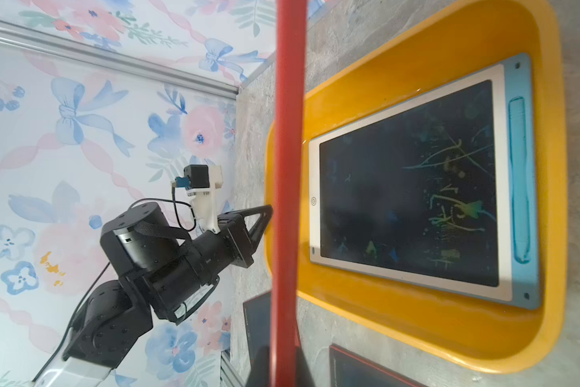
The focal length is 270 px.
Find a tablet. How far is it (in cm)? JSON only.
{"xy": [422, 179], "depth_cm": 29.3}
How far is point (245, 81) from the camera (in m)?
0.795
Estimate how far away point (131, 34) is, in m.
0.627
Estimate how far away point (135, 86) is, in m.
0.751
